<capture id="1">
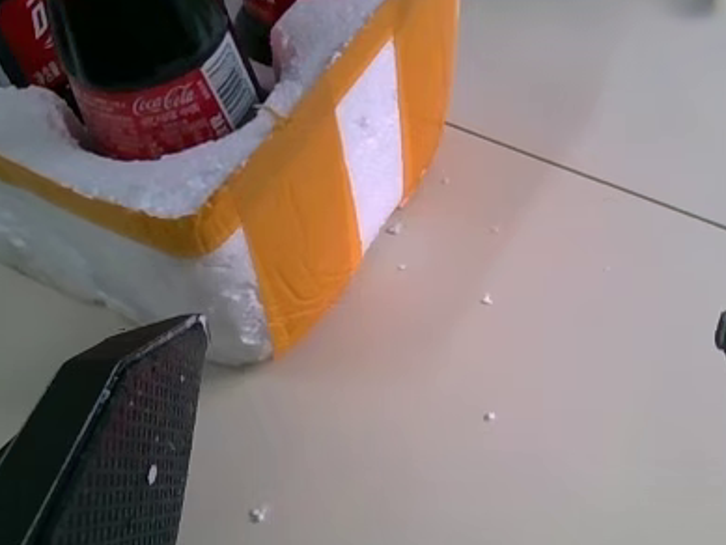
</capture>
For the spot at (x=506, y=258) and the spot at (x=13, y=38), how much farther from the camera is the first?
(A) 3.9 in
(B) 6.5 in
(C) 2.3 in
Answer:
C
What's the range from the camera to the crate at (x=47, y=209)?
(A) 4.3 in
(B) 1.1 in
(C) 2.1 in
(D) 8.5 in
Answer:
D
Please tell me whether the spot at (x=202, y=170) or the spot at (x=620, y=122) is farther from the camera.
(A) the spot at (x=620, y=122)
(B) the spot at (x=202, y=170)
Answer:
A
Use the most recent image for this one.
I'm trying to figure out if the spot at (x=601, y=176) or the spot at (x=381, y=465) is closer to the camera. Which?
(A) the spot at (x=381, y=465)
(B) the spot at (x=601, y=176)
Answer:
A
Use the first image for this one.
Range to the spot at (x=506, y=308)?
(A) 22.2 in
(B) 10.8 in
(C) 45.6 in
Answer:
B
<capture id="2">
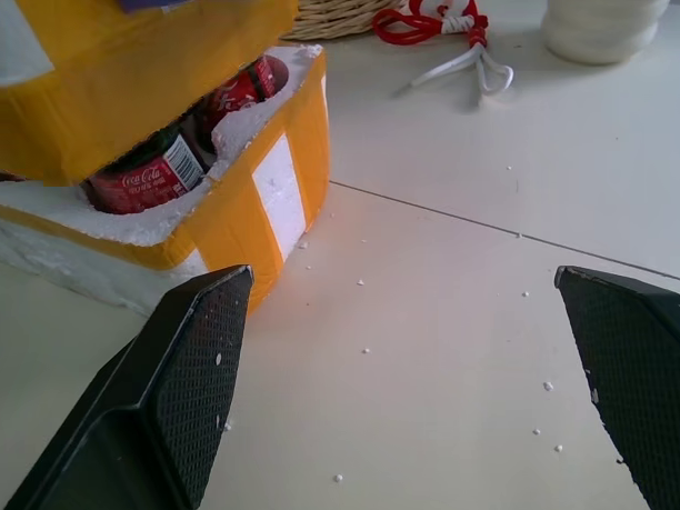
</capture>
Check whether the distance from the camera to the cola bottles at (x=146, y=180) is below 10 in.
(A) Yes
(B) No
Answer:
A
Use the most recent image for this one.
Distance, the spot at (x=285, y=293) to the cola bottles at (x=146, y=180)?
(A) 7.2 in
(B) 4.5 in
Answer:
B
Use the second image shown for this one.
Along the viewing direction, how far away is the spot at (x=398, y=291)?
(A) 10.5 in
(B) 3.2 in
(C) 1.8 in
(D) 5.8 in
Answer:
A
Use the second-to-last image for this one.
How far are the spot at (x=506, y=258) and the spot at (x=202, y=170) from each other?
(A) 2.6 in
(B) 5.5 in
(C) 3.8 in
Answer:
B
